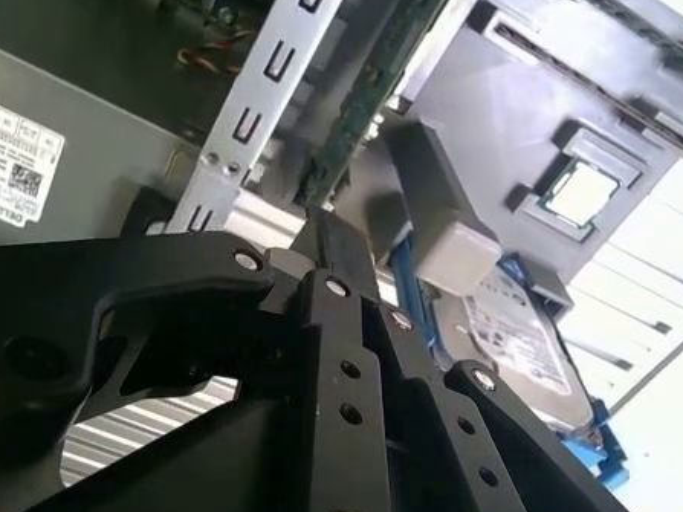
Question: ok so the point at (593, 292) and the point at (294, 332), which one is further away from the camera in this shot
Answer: point at (593, 292)

Question: Calculate the distance from the point at (292, 407) to the point at (294, 332). Give it in centimetres. Digits only.
Answer: 2.3

Question: What's the depth to the point at (292, 407)? Give it in centimetres. Digits only.
Answer: 8.6

Question: What depth does the camera see the point at (670, 274) at? Give it in centimetres. Digits only.
Answer: 42.6

Question: depth of the point at (63, 55)
Give it in centimetres. Digits only.
Answer: 20.7

Question: I'm wondering how far the point at (622, 179) is from the point at (593, 292). Give it in centimetres. Digits only.
Answer: 9.5

Question: Distance from the point at (670, 274) to the point at (291, 205)? Give it in centimetres. Digits only.
Answer: 26.6

